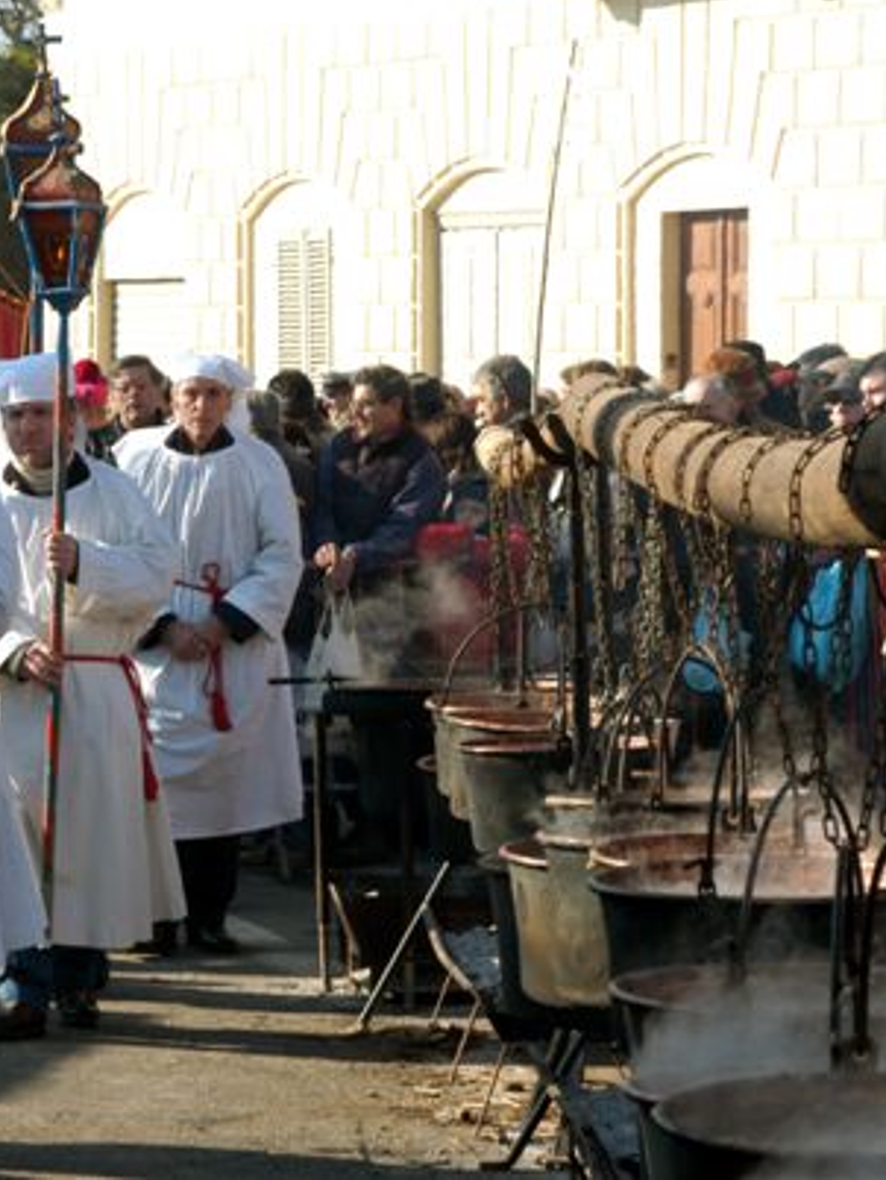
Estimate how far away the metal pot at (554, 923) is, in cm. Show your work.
Endpoints: (544, 839), (570, 1009)
Physical size ≈ 35.3 cm
Apparent size = √((570 − 544)² + (1009 − 839)²) = 172 px
Focal length ≈ 3430 px
Depth = focal length × physical size ÷ apparent size = 3430 × 35.3 ÷ 172 = 703.9 cm
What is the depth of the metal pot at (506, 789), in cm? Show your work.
Endpoints: (492, 738), (492, 858)
Physical size ≈ 29.8 cm
Apparent size = 858 − 738 = 120 px
Depth = focal length × physical size ÷ apparent size = 3430 × 29.8 ÷ 120 = 851.8 cm
